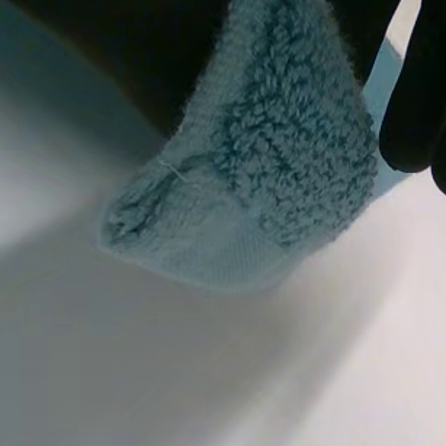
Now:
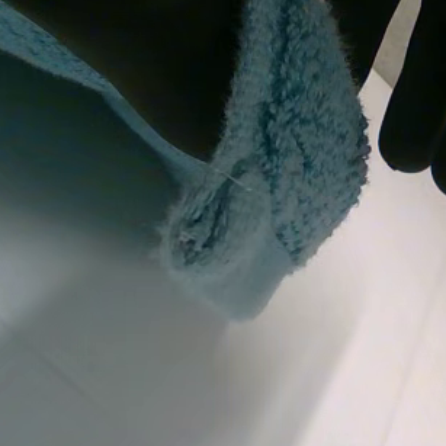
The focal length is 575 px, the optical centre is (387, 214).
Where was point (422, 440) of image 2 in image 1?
out of view
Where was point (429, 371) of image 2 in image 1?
out of view
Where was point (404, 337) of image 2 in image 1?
out of view
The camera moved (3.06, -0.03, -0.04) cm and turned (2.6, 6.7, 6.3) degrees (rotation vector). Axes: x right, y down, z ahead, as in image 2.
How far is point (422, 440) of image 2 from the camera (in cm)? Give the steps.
Match in image 1: out of view, so can't triangulate
Depth ~ 32.2 cm
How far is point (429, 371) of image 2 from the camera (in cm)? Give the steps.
Match in image 1: out of view, so can't triangulate
Depth ~ 36.7 cm
